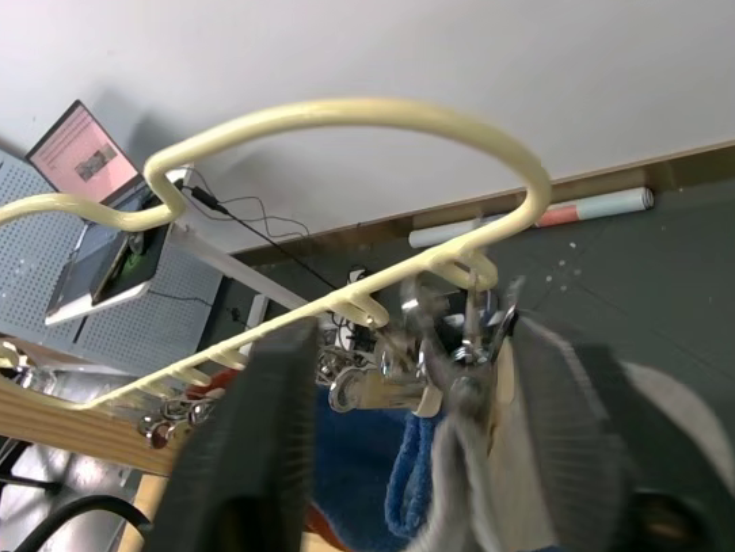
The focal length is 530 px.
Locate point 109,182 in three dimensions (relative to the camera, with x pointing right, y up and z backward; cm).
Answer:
(-62.3, 22.6, -127.2)

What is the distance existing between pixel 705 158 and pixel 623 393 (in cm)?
111.6

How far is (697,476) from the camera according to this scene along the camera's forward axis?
0.062m

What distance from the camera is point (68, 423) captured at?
489 mm

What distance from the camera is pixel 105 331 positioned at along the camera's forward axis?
1.633 m

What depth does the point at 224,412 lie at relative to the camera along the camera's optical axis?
73 millimetres

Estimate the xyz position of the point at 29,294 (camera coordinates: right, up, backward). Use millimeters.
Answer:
(-978, -55, -1522)

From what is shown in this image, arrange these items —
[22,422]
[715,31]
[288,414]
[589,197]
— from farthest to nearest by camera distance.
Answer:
[589,197], [715,31], [22,422], [288,414]

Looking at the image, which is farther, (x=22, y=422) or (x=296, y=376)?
(x=22, y=422)

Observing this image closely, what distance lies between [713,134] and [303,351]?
1.115m

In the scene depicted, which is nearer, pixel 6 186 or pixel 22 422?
pixel 22 422

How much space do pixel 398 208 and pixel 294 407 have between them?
133.9 centimetres

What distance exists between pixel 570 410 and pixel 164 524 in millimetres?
55

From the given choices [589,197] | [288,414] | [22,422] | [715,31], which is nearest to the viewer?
[288,414]

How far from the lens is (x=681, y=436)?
0.222 ft

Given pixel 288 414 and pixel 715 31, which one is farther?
pixel 715 31

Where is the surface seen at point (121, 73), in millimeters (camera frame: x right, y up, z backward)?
(-543, 446, -1160)

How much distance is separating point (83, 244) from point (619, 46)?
1.305 metres

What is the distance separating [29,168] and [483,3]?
4.625 ft

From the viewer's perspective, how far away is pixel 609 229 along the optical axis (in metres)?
1.120

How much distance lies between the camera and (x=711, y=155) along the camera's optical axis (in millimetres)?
977

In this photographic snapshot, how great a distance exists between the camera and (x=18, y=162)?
155.1 cm

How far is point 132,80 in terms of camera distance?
117.0 cm
